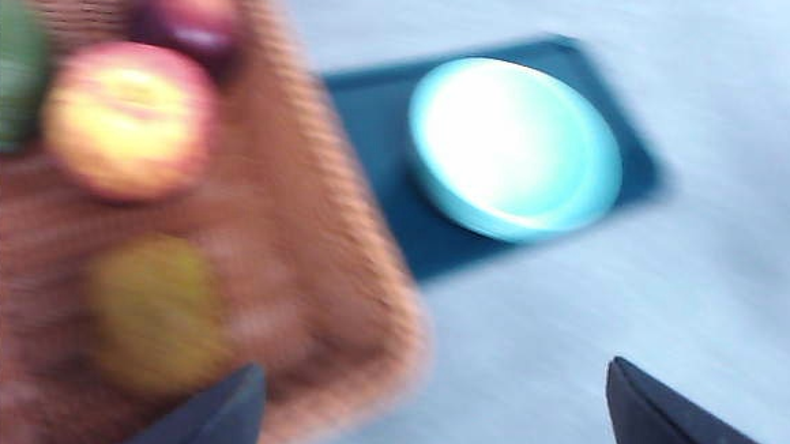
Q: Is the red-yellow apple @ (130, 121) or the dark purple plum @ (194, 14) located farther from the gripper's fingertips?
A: The dark purple plum
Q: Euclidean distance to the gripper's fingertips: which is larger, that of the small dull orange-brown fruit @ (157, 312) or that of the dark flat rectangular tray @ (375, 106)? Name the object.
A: The dark flat rectangular tray
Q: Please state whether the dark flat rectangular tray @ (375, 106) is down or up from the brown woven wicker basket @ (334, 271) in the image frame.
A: Up
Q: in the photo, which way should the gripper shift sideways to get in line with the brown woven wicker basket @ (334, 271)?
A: Left
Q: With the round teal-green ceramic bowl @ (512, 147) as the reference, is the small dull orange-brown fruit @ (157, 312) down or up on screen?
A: Down
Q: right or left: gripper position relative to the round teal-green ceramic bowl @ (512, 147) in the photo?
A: Left
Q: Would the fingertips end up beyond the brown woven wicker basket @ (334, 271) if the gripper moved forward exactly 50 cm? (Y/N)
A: Y
